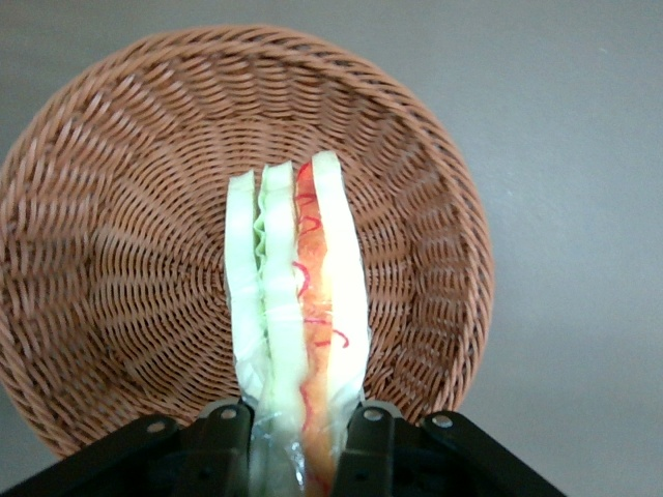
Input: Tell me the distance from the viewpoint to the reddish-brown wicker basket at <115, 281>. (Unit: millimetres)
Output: That's 263 millimetres.
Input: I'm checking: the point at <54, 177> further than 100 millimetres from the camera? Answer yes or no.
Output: yes
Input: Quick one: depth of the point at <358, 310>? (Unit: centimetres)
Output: Roughly 12.9 centimetres from the viewpoint.
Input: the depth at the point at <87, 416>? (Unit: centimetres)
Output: The camera is 24.5 centimetres from the point at <87, 416>.
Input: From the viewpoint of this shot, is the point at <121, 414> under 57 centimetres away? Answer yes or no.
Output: yes
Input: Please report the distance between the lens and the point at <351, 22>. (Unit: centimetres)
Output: It's 27.2 centimetres away.
